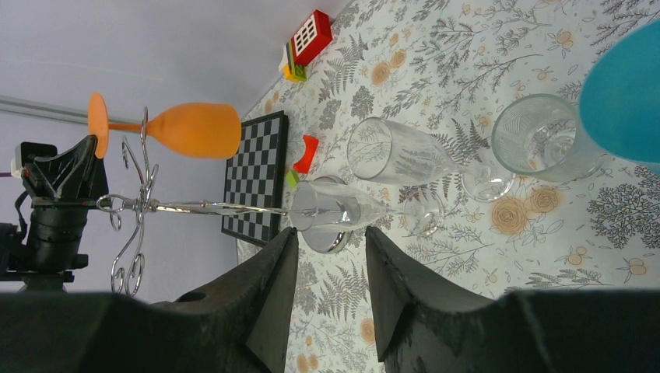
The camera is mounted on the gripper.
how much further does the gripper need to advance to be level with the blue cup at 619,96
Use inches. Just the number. 3.4
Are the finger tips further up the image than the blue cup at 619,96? no
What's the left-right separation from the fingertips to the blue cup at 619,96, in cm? right: 16.9
